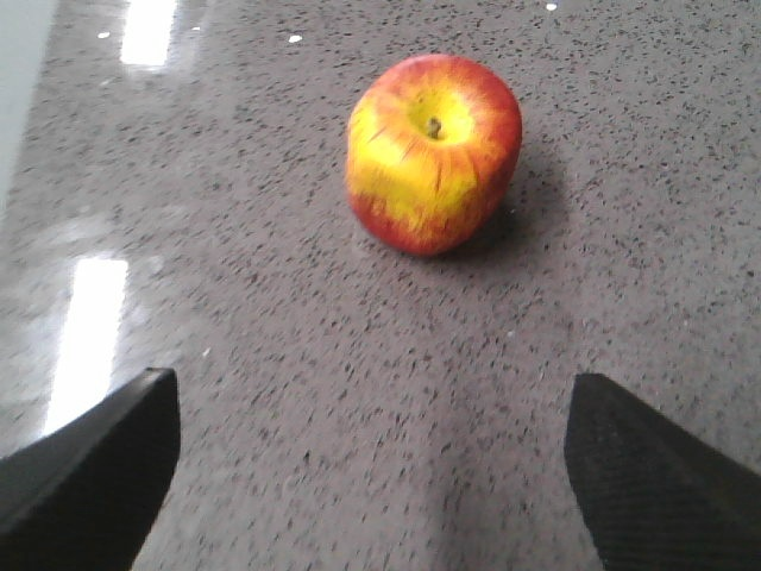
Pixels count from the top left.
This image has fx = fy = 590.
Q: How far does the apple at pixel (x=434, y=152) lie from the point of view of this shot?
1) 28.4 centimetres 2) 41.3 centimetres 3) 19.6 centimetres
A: 3)
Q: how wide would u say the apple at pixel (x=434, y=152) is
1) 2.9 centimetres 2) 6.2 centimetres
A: 2)
